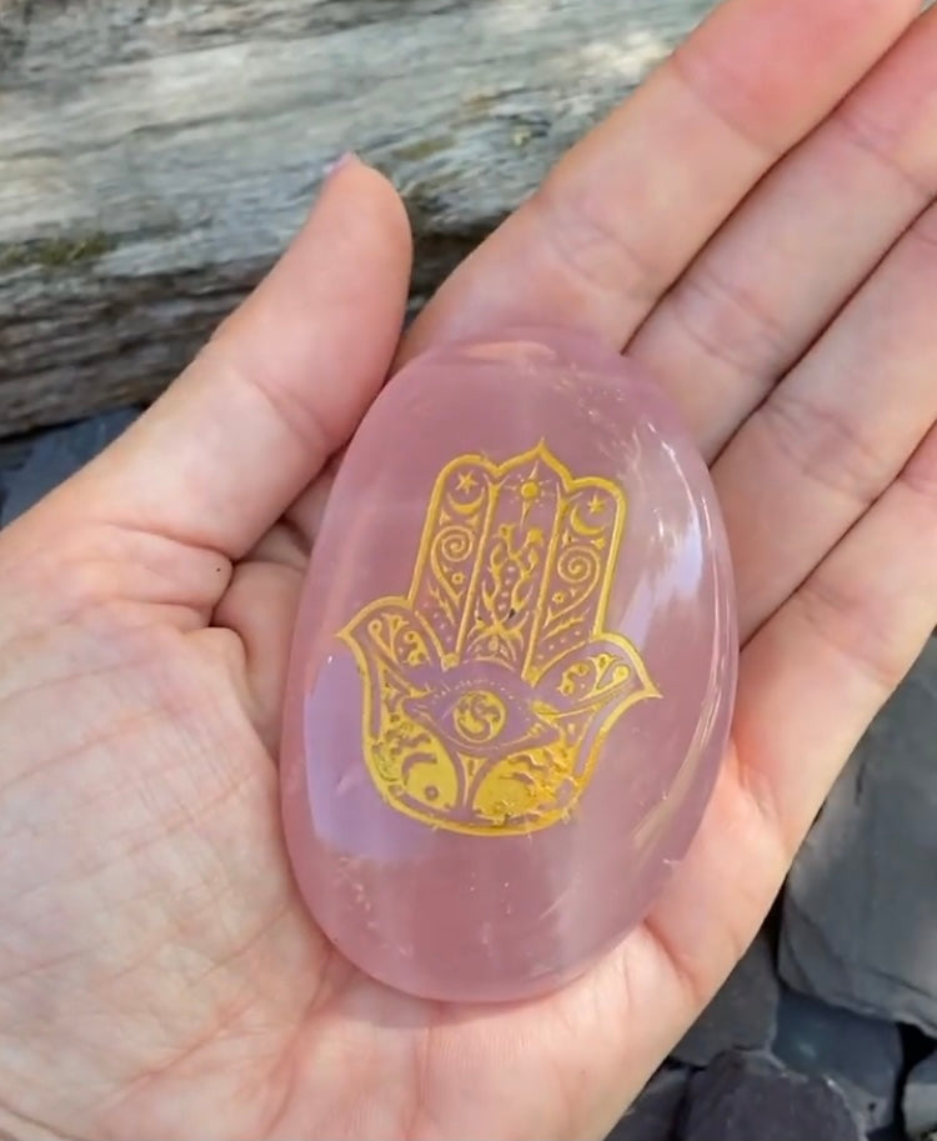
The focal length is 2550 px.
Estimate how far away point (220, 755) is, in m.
0.302
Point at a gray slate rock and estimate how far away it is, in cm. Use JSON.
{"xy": [843, 1054], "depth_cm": 37.4}
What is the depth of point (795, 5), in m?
0.310
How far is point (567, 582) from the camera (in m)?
0.302
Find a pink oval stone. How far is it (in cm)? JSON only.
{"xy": [506, 667], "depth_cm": 30.0}
